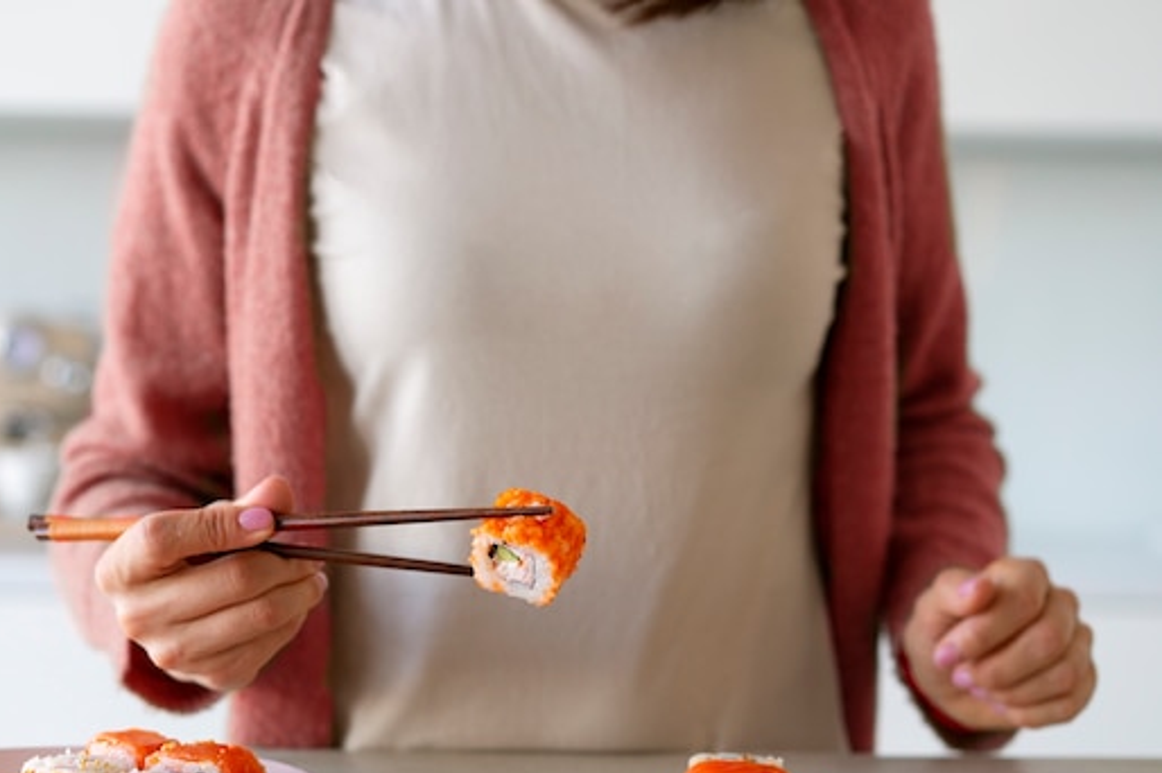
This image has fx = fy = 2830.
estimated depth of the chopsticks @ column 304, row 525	1169 mm
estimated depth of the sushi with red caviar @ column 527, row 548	1221 mm
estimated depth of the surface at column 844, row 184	1541 mm
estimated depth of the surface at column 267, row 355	1489 mm
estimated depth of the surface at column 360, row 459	1528 mm
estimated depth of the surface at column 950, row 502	1598 mm
